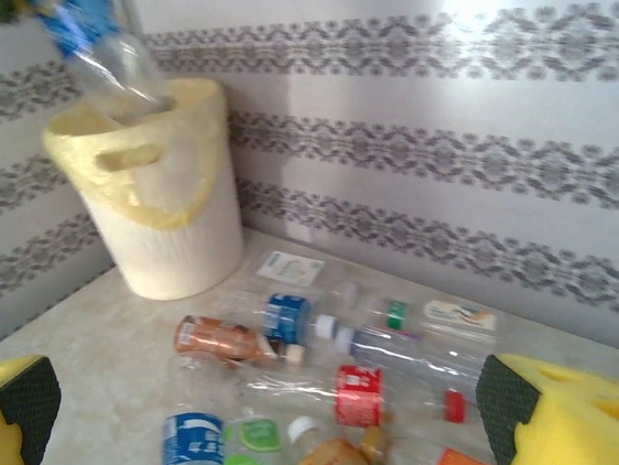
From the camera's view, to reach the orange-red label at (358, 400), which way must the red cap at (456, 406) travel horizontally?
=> left
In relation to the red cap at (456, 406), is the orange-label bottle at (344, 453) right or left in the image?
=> left
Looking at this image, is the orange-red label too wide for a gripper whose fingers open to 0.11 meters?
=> No.
